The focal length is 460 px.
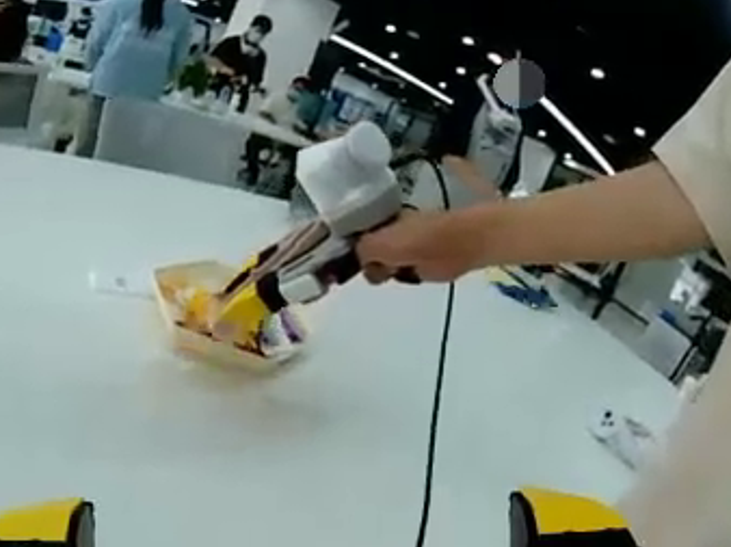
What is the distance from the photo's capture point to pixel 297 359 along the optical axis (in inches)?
21.67

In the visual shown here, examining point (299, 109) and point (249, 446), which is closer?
point (249, 446)

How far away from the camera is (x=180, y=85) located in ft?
9.473

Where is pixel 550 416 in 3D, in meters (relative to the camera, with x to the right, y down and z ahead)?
(0.329, 0.241, 0.728)

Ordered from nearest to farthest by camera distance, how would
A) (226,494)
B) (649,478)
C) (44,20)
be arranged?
(226,494) < (649,478) < (44,20)

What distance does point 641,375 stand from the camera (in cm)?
136.9

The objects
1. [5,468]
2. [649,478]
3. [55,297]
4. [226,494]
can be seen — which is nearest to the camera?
[5,468]

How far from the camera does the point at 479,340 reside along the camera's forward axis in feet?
3.017

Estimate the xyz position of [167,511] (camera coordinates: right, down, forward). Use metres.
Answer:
(-0.137, 0.172, 0.276)

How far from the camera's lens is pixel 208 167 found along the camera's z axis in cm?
127.9

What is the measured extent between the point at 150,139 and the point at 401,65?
5.485m

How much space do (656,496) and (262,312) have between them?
746mm

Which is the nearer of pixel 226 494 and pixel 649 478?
pixel 226 494

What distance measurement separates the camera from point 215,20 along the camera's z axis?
542.7cm

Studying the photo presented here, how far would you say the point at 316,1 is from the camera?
5.099 meters

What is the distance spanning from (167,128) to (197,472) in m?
1.052

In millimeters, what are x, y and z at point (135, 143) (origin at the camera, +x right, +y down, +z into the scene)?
(-591, -348, 1059)

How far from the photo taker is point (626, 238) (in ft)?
1.053

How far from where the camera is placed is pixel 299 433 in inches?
16.92

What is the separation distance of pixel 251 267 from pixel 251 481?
193 millimetres

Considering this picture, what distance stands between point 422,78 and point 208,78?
12.690ft

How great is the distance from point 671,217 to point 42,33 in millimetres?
7034

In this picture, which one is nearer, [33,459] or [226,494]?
[33,459]
